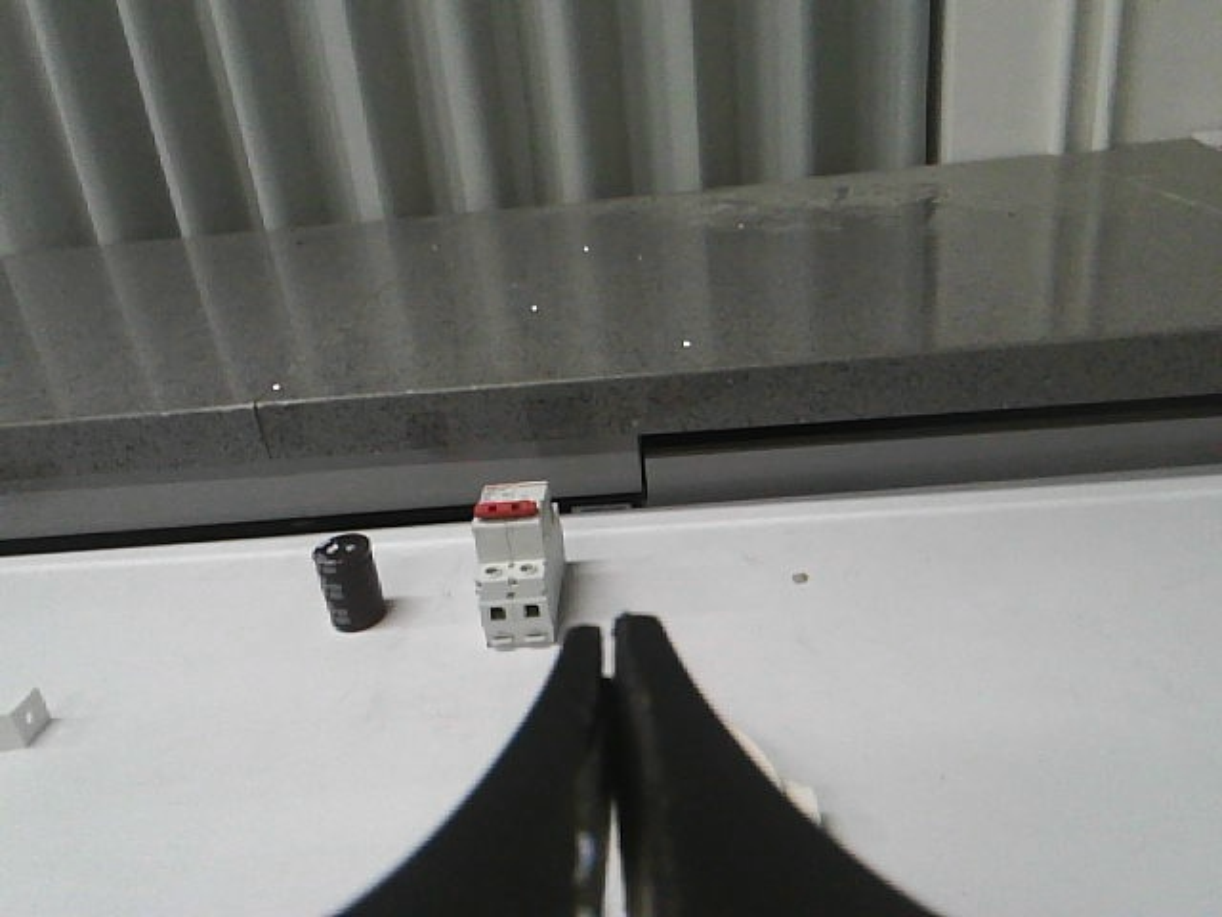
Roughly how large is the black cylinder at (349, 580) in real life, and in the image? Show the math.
Physical size ≈ 5.2 cm
Edges: (338, 536), (361, 628)
Apparent size = √((361 − 338)² + (628 − 536)²) = 95 px
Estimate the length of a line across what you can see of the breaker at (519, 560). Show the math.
Physical size ≈ 8.3 cm
Edges: (514, 484), (525, 644)
Apparent size = √((525 − 514)² + (644 − 484)²) = 160 px
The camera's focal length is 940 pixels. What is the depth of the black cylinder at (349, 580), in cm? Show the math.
Depth = focal length × physical size / apparent size = 940 × 5.2 / 95 = 51.5 cm
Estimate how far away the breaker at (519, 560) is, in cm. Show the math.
Depth = focal length × physical size / apparent size = 940 × 8.3 / 160 = 48.8 cm
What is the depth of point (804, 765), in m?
0.392
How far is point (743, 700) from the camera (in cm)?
43.2
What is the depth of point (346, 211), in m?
1.148
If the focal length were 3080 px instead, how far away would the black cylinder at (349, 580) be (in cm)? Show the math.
Depth = focal length × physical size / apparent size = 3080 × 5.2 / 95 = 168.6 cm
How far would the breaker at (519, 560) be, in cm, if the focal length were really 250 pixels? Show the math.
Depth = focal length × physical size / apparent size = 250 × 8.3 / 160 = 13.0 cm
